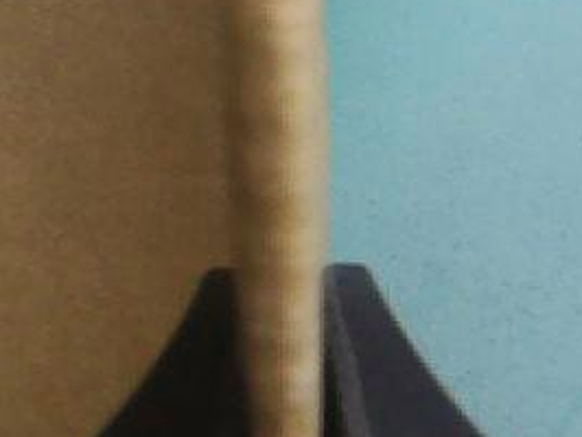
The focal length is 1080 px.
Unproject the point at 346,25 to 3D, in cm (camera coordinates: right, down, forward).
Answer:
(2.4, -8.3, 46.1)

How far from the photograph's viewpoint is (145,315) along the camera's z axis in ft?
0.54

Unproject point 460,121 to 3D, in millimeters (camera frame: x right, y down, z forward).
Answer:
(70, -40, 446)

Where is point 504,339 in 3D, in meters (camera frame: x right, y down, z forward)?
(0.080, 0.045, 0.420)

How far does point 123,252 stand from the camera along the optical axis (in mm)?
160

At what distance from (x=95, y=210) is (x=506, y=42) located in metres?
0.33

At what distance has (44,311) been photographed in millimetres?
163

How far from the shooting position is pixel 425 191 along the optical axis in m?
0.44

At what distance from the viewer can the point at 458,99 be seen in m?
0.45

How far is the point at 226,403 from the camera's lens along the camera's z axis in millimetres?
92

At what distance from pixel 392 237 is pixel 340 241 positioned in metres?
0.02

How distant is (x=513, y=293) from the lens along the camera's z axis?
0.42 meters

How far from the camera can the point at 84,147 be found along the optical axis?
0.15m

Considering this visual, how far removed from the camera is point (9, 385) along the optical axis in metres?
0.17
